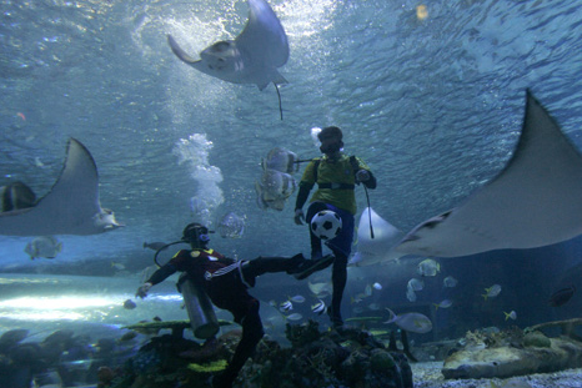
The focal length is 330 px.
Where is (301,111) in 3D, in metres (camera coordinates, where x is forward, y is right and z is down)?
(10.15, 0.33, -2.47)

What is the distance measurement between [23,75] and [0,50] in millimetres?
724

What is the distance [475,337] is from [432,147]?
8.49m

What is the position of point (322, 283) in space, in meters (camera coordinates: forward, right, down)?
(10.88, 1.06, 2.99)

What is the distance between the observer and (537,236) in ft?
9.64

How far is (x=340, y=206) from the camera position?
4714mm

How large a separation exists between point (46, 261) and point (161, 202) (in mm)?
10311

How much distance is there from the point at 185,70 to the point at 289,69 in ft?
8.40

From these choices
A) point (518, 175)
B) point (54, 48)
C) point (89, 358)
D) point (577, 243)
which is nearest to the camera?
point (518, 175)

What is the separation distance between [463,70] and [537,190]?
8.06 meters

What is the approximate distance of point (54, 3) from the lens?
21.4 feet

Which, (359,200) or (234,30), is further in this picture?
(359,200)

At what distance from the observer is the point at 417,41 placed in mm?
8098

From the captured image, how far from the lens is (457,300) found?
14623 millimetres

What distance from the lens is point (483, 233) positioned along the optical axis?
9.28 ft

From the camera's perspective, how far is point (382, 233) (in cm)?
603

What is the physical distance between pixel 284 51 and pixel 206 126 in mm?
6145

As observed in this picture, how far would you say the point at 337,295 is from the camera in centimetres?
443

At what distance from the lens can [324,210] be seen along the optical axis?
4.39 m

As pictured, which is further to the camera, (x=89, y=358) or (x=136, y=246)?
(x=136, y=246)

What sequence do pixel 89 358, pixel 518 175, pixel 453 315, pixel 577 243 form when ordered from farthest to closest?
pixel 577 243, pixel 453 315, pixel 89 358, pixel 518 175

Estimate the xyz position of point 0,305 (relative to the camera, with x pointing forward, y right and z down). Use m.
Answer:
(13.24, -11.48, 4.43)

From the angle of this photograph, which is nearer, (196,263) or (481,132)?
(196,263)
